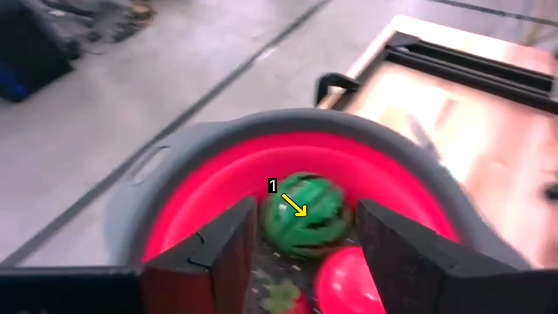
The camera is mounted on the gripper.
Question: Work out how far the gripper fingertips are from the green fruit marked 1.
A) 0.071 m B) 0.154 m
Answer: A

